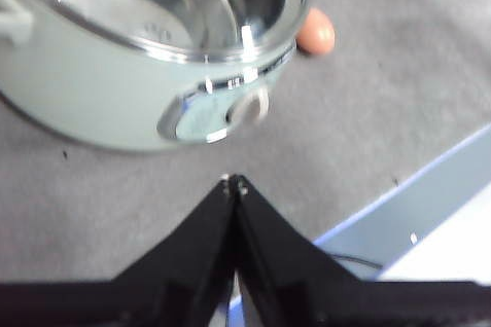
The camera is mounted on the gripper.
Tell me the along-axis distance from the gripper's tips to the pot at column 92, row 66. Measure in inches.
around 5.7 inches
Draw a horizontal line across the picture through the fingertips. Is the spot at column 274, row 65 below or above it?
above
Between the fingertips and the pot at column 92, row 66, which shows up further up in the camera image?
the pot at column 92, row 66
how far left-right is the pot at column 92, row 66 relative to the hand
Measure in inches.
3.2 inches left
